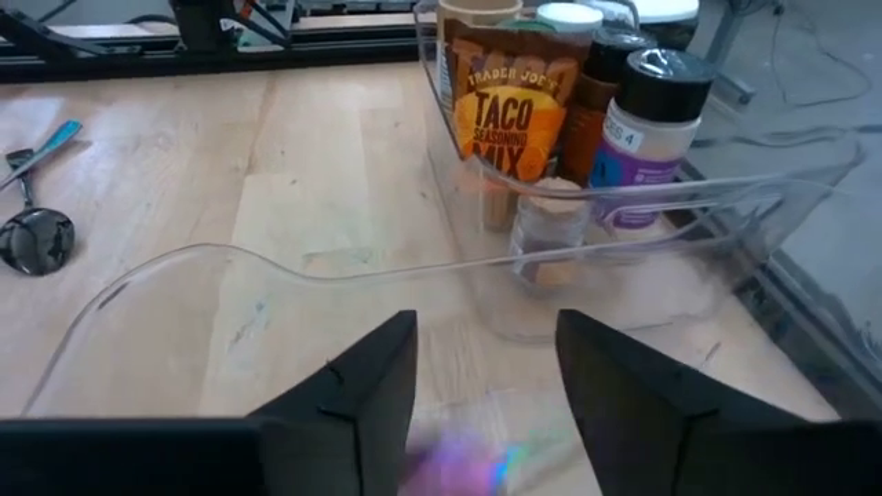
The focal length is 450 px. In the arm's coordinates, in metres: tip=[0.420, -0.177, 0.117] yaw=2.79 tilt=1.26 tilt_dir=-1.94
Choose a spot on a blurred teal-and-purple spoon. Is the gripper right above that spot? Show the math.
Blurred teal-and-purple spoon: pixel (476, 462)
Where the gripper would land: below the image
Gap right in the image ≈ 0.008 m
Gap up in the image ≈ 0.020 m
Image right, in the arm's axes = (cos(yaw), sin(yaw)) = (cos(2.79), sin(2.79)) = (-0.939, 0.344)
Image up, in the arm's axes = (-sin(yaw), cos(yaw)) = (-0.344, -0.939)
Move = gap right · image right + gap up · image up = 0.008 · (-0.939, 0.344) + 0.020 · (-0.344, -0.939) = (-0.014, -0.016) m
Target = tip + move = (0.420, -0.177) + (-0.014, -0.016) = (0.406, -0.193) m
Distance to move = √((-0.014)² + (-0.016)²) = 0.021 m
Lined up (within 0.02 m)? 0.021 ≥ 0.02, so no
